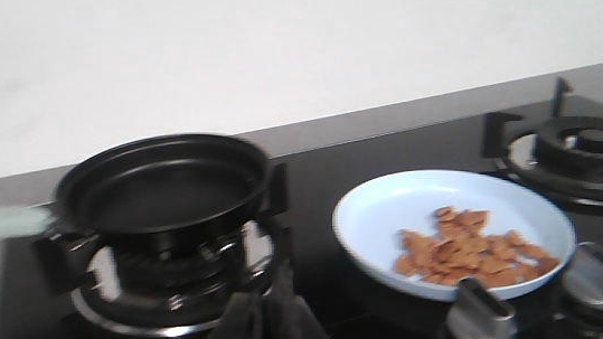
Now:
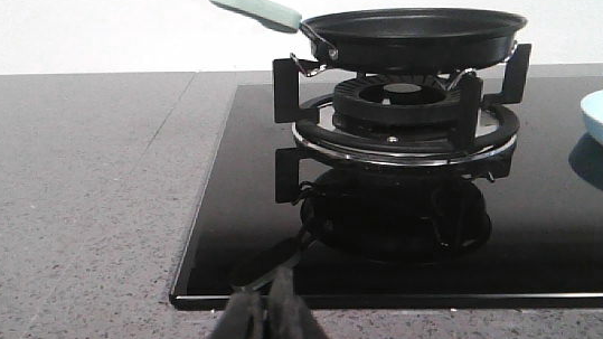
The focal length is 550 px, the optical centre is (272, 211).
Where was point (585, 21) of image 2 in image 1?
[340, 76]
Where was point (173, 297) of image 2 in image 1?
out of view
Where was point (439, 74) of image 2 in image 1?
[202, 244]
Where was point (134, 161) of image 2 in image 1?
out of view
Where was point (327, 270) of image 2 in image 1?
out of view
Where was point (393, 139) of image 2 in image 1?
[176, 301]
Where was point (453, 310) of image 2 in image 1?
out of view
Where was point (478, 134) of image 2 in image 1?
[253, 274]
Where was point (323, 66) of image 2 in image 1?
[90, 238]
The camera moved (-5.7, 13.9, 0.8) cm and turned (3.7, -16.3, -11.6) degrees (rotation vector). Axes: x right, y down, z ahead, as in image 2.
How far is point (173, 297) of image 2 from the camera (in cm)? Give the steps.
In image 1: out of view, so can't triangulate
Depth ~ 25.5 cm
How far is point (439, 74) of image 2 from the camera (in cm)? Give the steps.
In image 1: (202, 244)
Lens distortion: small
Corrected for the turn = (202, 244) rotated by (-3.7, 16.3, 11.6) degrees = (350, 281)
Shift in y = 281 - 74 = 207 px
Pixels from centre = 281 - 211 = 70 px
Depth = (focal length * move down - pixels from centre * move ahead) / shift = (550 * 13.9 - 70 * 0.8) / 207 = (7645 - 56) / 207 = 7589 / 207 = 36.7 cm
